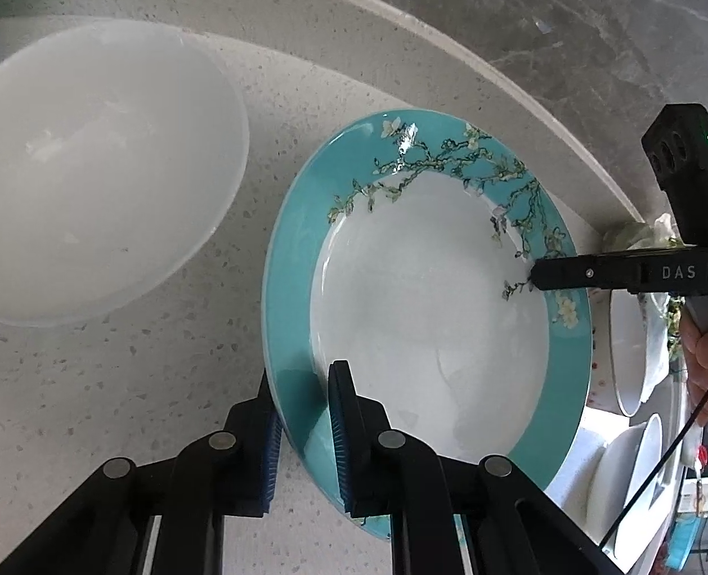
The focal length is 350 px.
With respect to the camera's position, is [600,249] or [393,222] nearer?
[393,222]

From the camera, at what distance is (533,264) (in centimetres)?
21.2

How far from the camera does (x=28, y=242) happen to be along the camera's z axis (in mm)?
100

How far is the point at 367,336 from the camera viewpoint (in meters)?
0.149

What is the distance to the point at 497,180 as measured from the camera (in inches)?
7.66

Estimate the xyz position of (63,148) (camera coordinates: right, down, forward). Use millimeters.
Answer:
(-135, -69, 115)

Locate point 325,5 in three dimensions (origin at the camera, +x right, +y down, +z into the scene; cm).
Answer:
(-1.2, -19.4, 18.4)

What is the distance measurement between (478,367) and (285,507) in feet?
0.393

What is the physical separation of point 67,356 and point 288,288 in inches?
3.78

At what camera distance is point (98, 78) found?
0.117 meters

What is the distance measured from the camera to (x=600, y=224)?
402 millimetres

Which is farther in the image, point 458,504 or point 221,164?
point 221,164

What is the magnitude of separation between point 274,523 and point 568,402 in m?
0.185

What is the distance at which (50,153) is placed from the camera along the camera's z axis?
11.1cm

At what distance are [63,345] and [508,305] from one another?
231 millimetres

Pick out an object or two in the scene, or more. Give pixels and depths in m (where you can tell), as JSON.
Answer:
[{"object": "plain white bowl", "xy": [87, 166]}, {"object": "speckled counter", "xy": [36, 431], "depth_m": 0.088}, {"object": "teal-rimmed plate", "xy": [430, 318], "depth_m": 0.170}, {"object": "floral bowl", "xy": [627, 346]}]

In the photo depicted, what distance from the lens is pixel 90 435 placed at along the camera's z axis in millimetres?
100

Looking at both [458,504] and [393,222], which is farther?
[393,222]
